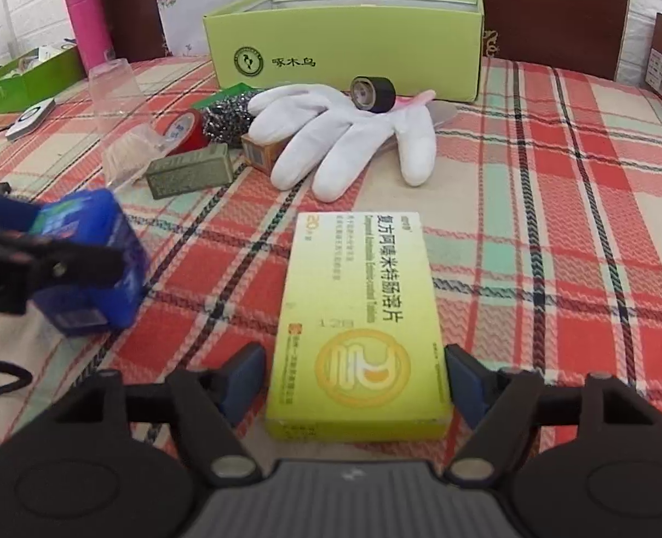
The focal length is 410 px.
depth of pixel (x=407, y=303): 15.3 centimeters.
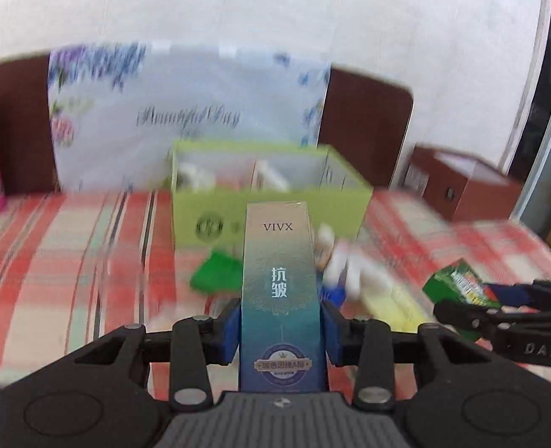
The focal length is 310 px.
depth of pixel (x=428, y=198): 63.7 centimeters.
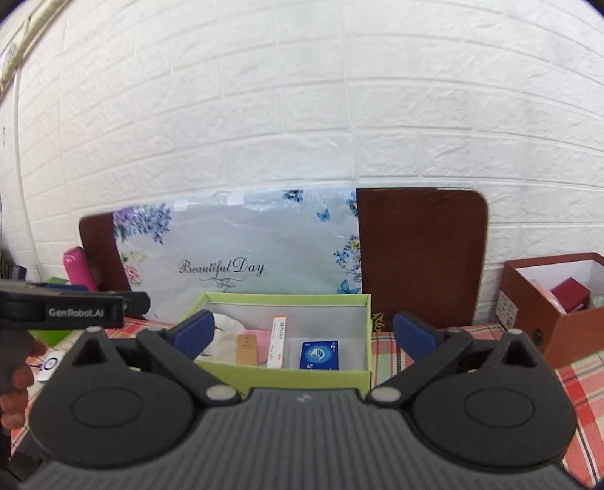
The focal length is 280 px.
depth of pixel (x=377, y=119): 37.6 centimeters.
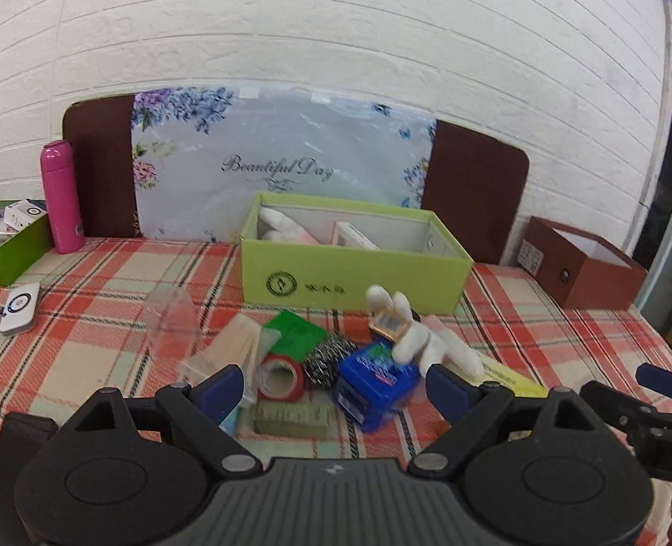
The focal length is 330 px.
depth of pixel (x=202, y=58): 39.6 centimeters.
